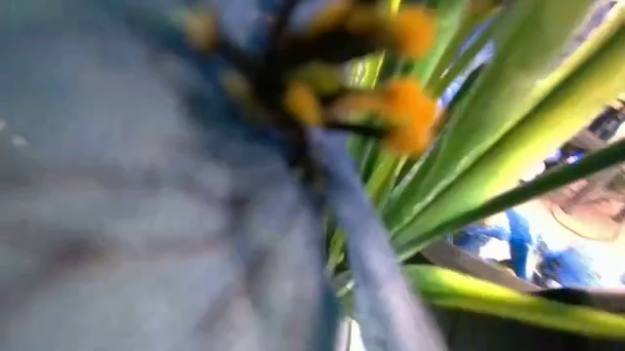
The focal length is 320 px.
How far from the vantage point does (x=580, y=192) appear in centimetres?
263.6

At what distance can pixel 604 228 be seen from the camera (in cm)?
251.2

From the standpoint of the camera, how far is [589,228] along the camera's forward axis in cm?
243.9

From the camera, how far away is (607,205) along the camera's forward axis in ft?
9.124

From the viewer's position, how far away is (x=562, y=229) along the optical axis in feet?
7.646

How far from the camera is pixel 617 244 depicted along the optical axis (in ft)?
7.757
